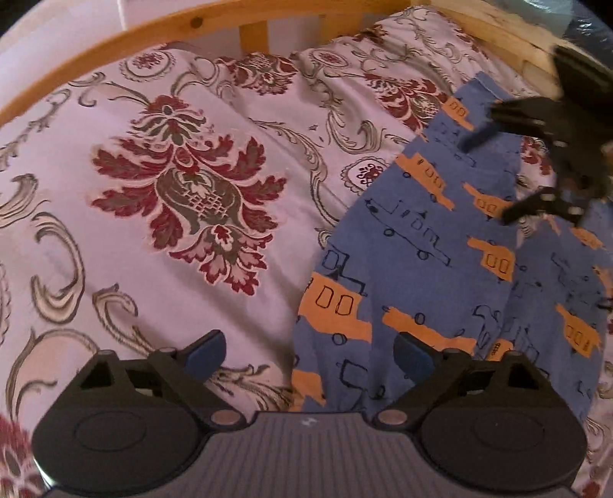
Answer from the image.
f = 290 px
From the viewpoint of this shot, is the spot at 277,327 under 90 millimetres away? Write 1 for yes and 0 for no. 0
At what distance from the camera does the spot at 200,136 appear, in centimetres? About 21.7 centimetres.
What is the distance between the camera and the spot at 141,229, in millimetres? About 158 millimetres.
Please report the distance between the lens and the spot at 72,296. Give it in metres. About 0.114 metres.
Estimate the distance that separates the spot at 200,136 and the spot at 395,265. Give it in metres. About 0.205 metres.
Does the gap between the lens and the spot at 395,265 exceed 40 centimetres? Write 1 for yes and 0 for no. 0
